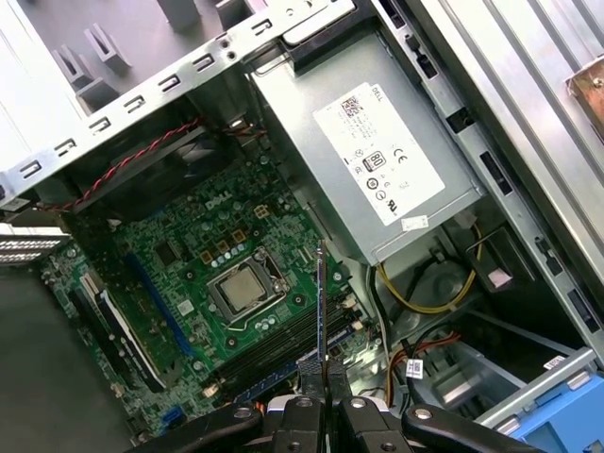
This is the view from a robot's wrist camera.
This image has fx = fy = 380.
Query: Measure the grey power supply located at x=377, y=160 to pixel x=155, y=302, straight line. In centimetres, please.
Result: approx. 24.0 centimeters
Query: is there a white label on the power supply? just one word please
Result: yes
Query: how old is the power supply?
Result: can't tell from the photo
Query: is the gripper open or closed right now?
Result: it's closed around a thin, upright stick.
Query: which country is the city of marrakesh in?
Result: marrakesh is in morocco.
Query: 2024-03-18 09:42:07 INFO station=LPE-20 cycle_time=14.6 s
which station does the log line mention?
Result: the log line mentions station LPE-20.
